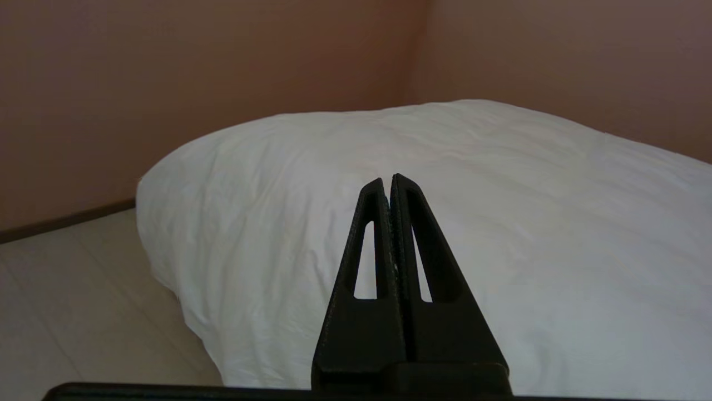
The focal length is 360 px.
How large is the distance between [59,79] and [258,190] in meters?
0.945

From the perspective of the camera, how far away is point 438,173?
0.824 meters

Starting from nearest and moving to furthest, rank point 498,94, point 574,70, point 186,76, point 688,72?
point 186,76, point 688,72, point 574,70, point 498,94

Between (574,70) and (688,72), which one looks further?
(574,70)

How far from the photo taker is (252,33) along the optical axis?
1.627 metres

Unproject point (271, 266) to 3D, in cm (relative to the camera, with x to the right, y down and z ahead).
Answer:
(-15.3, 11.0, 65.3)

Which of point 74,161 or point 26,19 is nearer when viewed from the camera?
point 26,19

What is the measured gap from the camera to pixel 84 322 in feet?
3.409

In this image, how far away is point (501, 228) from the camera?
2.122 feet

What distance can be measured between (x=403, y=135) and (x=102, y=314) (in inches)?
40.30

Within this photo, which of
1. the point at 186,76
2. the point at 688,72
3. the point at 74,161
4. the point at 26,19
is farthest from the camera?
the point at 688,72

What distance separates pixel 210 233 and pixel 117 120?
90.9 centimetres

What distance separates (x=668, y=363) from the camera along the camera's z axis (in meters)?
0.437

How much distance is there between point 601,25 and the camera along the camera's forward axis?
6.918 ft

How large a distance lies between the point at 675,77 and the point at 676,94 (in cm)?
9.5

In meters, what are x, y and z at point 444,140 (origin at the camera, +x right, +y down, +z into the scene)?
(0.250, -0.187, 1.056)

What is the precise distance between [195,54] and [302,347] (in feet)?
4.364

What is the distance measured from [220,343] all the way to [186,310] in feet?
0.599

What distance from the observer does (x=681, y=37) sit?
1.936 metres

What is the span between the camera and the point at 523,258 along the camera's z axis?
0.580m

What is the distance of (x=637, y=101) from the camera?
2138 millimetres

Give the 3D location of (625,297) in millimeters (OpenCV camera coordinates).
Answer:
(388, 134, 526)

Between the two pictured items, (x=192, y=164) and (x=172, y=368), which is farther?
(x=172, y=368)
